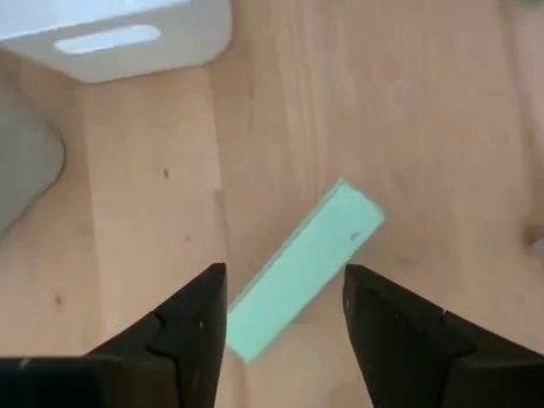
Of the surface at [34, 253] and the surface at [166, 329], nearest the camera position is the surface at [166, 329].
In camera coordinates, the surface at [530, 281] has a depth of 23 cm.
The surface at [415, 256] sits 24 cm from the camera.
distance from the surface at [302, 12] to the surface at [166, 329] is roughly 24 cm
